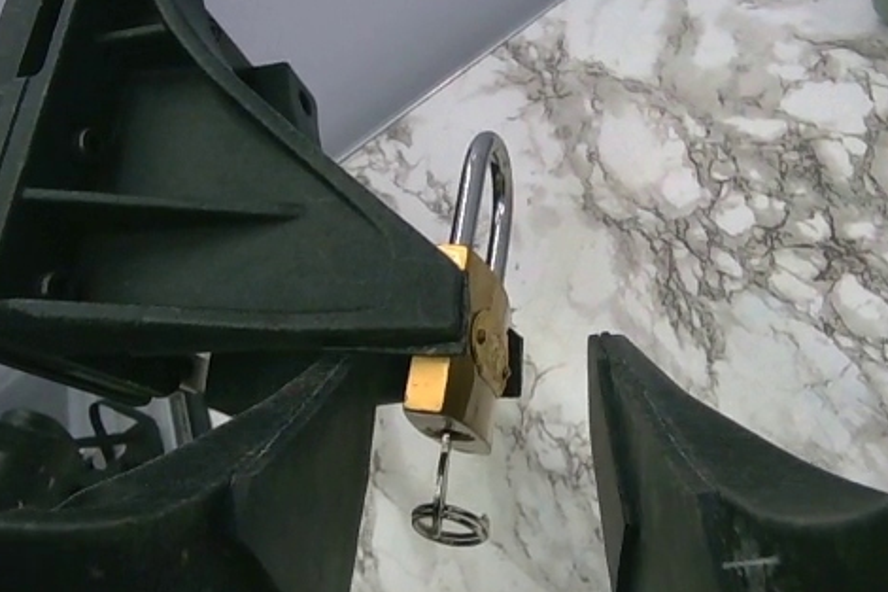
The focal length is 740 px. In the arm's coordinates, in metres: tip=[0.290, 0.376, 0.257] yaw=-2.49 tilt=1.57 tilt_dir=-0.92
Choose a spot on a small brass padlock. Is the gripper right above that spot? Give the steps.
Small brass padlock: at (452, 394)
Spot straight below the gripper: (485, 354)
Offset right in the picture ≈ 0.001 m
Offset up in the picture ≈ -0.018 m
Picture right, in the arm's axes = (cos(yaw), sin(yaw)) = (cos(-2.49), sin(-2.49)) = (-0.795, -0.606)
Picture up, in the arm's axes = (-sin(yaw), cos(yaw)) = (0.606, -0.795)
Move = offset right × picture right + offset up × picture up = 0.001 × (-0.795, -0.606) + (-0.018) × (0.606, -0.795) = (-0.012, 0.014) m
Goal = tip + move = (0.290, 0.376) + (-0.012, 0.014) = (0.278, 0.390) m
Distance to move = √((-0.012)² + 0.014²) = 0.018 m
Lined up (within 0.02 m)? 0.018 < 0.02, so yes
